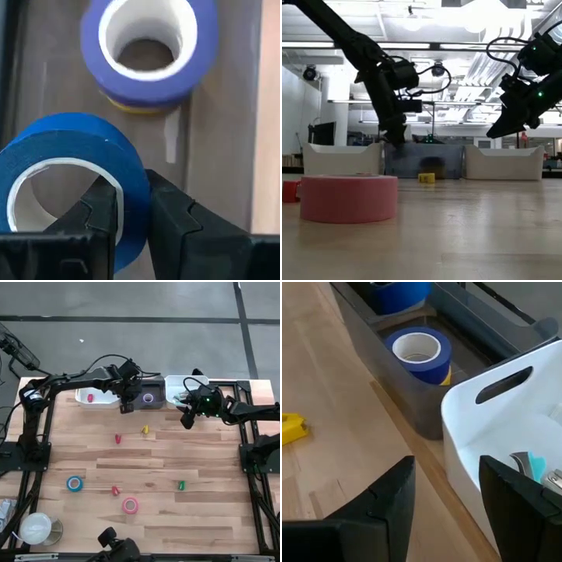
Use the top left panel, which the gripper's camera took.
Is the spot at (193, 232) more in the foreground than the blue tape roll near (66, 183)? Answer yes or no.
Yes.
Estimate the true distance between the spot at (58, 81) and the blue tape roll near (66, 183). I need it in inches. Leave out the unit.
2.7
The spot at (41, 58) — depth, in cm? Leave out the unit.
16.6
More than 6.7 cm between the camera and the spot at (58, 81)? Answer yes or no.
Yes.
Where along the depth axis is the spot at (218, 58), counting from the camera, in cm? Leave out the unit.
16.4
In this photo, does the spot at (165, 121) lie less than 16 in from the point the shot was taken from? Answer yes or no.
Yes.
